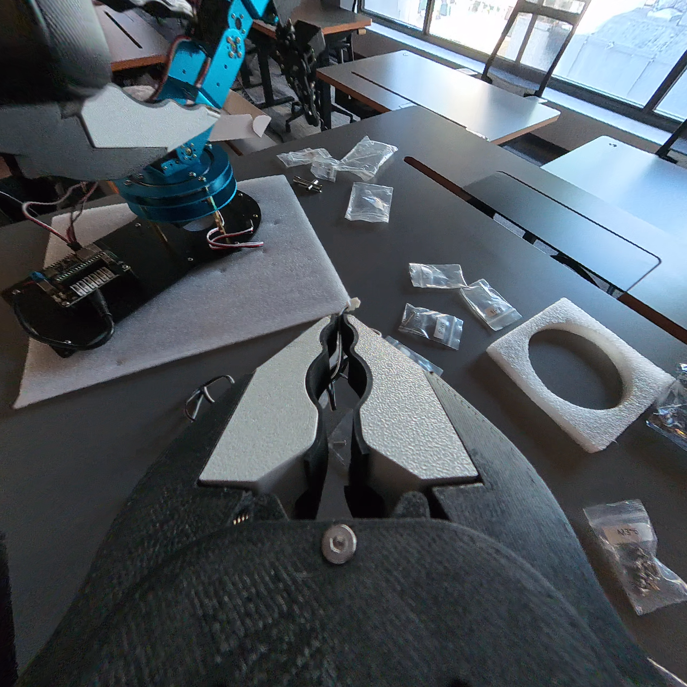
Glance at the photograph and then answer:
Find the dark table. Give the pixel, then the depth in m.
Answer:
(409,238), 0.379 m

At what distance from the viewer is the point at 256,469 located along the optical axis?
0.066 m

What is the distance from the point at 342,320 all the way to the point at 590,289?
1.183 feet

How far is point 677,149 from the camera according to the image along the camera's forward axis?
1.443m

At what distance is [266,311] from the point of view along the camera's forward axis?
1.005 feet

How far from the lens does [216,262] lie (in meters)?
0.343

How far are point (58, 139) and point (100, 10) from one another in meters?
3.337

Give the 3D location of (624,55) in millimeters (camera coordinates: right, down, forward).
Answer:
(2179, -2232, 2235)

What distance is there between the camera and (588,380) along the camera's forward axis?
10.86 inches

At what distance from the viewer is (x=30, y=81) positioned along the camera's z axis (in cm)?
6.3

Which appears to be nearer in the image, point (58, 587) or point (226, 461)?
point (226, 461)

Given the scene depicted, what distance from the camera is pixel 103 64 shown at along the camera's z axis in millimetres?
70

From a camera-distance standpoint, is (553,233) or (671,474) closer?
(671,474)

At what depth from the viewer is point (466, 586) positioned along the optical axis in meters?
0.045

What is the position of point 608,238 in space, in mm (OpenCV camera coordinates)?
(357, -141, 388)

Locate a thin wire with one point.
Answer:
(340,359)

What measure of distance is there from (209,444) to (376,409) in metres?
0.045

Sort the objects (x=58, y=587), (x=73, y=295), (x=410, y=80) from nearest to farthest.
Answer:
(x=58, y=587), (x=73, y=295), (x=410, y=80)

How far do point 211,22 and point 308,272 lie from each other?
0.244 meters
